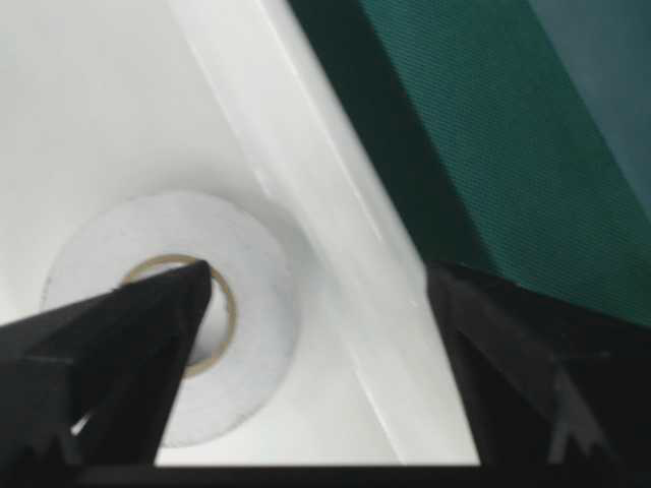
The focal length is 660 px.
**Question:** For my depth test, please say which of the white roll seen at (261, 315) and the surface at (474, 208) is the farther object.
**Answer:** The surface at (474, 208).

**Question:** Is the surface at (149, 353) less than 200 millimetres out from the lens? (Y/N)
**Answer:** Y.

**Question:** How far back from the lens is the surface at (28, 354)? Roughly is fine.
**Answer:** 91 millimetres.

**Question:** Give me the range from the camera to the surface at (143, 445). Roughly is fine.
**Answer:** 118 millimetres.

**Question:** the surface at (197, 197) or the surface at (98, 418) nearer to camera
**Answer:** The surface at (98, 418).

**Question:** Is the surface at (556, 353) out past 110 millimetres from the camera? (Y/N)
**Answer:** N.

